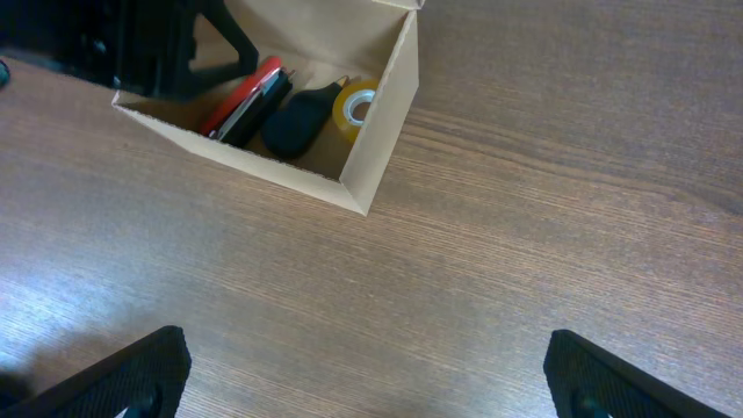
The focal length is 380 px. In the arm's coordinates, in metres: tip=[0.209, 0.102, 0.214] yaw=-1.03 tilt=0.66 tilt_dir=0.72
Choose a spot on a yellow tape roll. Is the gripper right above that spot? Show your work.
Yellow tape roll: at (356, 94)
Where the gripper would land: (406, 309)
Gap right in the picture: about -0.042 m
Gap up in the picture: about 0.188 m
Picture right, in the arm's axes = (cos(yaw), sin(yaw)) = (cos(-1.03), sin(-1.03)) = (0.515, -0.857)
Picture up, in the arm's axes = (-sin(yaw), cos(yaw)) = (0.857, 0.515)
Move = gap right * picture right + gap up * picture up = -0.042 * (0.515, -0.857) + 0.188 * (0.857, 0.515) = (0.139, 0.133) m
New position = tip + move = (0.209, 0.102) + (0.139, 0.133) = (0.348, 0.235) m
Distance to move = sqrt(0.139^2 + 0.133^2) = 0.192 m
Lined up (within 0.02 m)? 0.192 >= 0.02, so no
